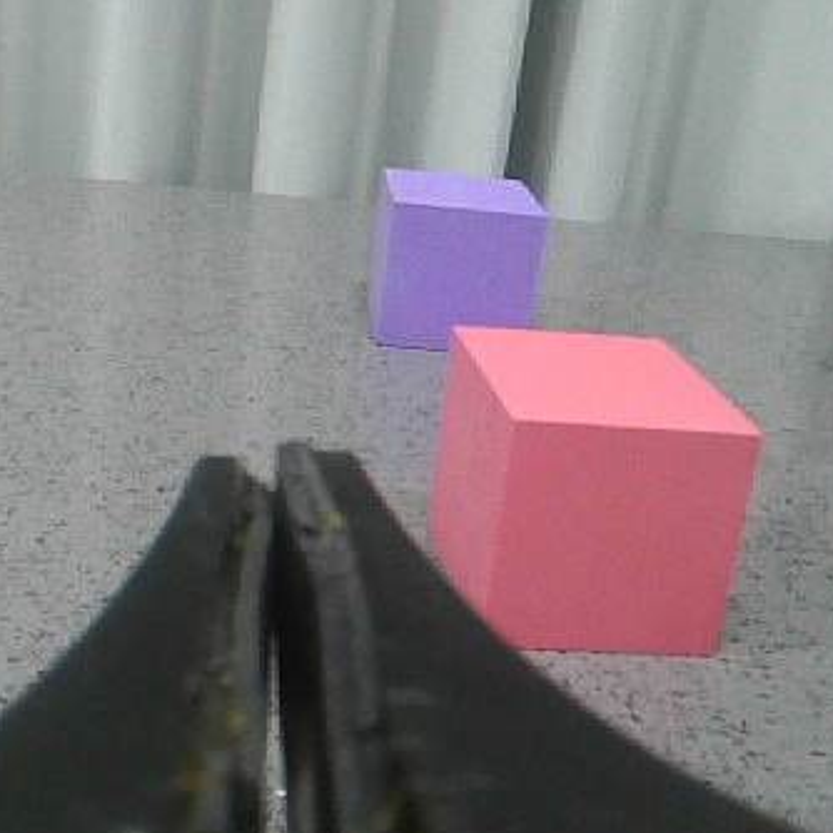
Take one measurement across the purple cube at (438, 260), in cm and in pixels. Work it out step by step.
Actual span ≈ 6.4 cm
Opposite edges: (376, 255), (540, 270)
Span in pixels = sqrt((540 - 376)^2 + (270 - 255)^2) = 165 px
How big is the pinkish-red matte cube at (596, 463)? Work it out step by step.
Actual span ≈ 8.1 cm
Opposite edges: (583, 649), (605, 338)
Span in pixels = sqrt((605 - 583)^2 + (649 - 338)^2) = 312 px
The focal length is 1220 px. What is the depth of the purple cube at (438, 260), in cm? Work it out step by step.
Distance = focal length * actual span / span in pixels = 1220 * 6.4 / 165 = 47.3 cm
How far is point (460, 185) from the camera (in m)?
0.51
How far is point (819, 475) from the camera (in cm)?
41.2
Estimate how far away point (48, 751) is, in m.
0.07
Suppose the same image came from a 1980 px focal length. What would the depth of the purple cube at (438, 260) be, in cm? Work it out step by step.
Distance = focal length * actual span / span in pixels = 1980 * 6.4 / 165 = 76.8 cm
